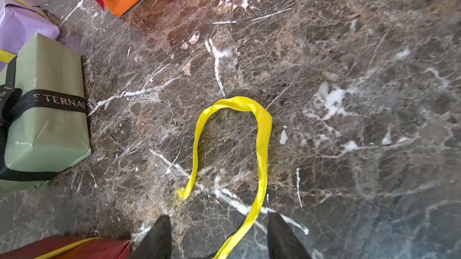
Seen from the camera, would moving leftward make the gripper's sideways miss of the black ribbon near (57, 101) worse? no
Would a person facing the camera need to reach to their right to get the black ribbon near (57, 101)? yes
